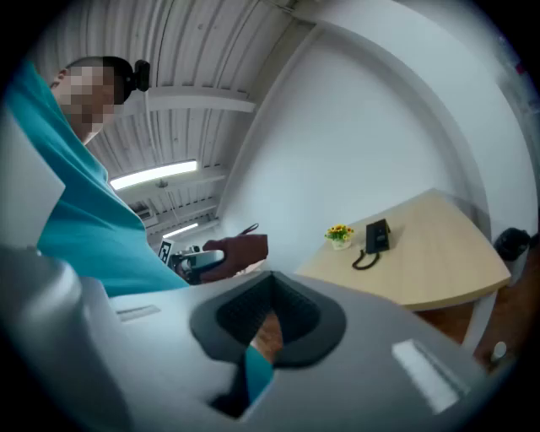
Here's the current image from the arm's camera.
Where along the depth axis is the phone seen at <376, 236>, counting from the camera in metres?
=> 0.50 meters
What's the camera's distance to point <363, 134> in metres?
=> 0.80 meters
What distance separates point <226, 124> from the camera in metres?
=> 1.75 meters
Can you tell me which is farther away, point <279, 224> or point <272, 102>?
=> Point <279, 224>
